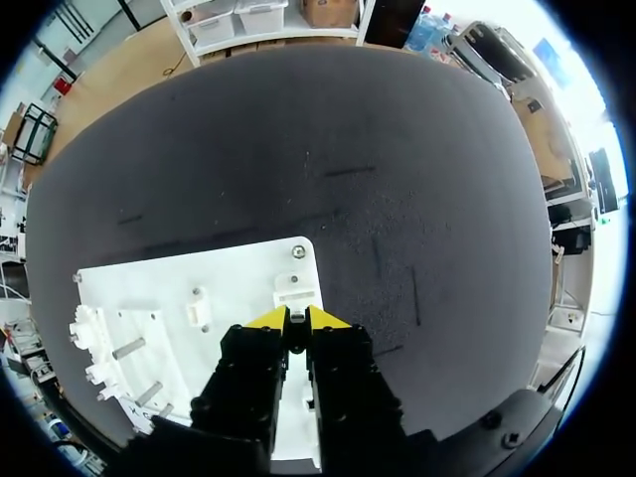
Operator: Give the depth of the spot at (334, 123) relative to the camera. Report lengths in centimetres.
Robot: 17.2cm
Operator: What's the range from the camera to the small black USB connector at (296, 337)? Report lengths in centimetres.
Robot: 9.4cm
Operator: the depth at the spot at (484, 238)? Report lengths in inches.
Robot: 6.7in
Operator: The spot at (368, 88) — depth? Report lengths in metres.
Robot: 0.178m
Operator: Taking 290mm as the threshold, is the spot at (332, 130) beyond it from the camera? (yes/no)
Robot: no
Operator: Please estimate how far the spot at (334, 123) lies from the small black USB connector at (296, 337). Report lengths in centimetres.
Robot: 17.1cm
